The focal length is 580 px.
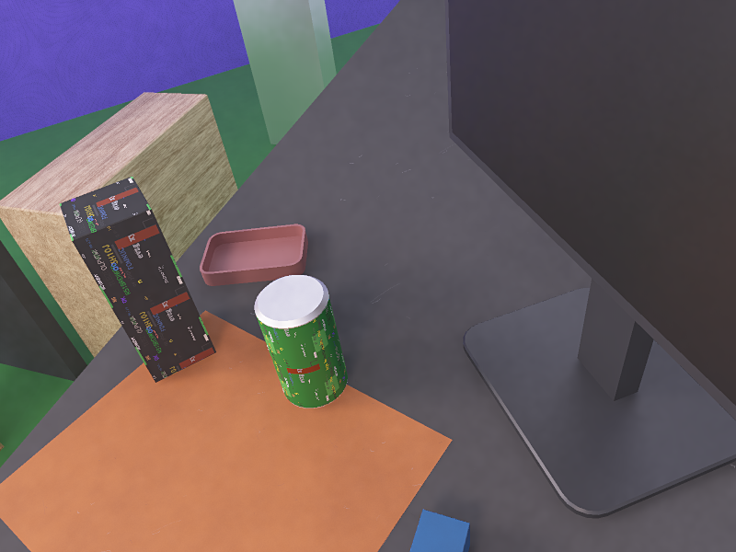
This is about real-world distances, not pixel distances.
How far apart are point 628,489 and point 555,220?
224mm

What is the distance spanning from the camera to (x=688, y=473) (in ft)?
1.500

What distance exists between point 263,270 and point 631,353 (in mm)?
419

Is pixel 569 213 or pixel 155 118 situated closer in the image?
pixel 569 213

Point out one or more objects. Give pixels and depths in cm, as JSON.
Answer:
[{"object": "box", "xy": [138, 276], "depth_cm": 53.2}, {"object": "tray", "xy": [254, 255], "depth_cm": 74.9}, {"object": "monitor", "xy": [630, 212], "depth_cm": 39.4}, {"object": "can", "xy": [303, 339], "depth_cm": 49.2}]

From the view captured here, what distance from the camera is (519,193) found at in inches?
21.34

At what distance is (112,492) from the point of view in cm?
51.9

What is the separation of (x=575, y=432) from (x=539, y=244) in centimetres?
27.0

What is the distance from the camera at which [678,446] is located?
0.475 metres

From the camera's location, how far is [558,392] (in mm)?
528

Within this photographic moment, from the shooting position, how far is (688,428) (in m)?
0.486

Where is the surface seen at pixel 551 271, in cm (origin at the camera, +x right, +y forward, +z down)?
(21.1, 66.2, -0.5)

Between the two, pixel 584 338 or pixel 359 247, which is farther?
pixel 359 247

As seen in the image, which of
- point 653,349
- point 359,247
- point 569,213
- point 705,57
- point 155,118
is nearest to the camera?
point 705,57

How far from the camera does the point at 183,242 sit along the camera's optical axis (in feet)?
6.094

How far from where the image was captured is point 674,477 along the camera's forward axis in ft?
1.497

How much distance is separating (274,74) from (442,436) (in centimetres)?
249.8

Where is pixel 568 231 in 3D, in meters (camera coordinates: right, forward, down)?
(0.167, 0.479, -0.037)
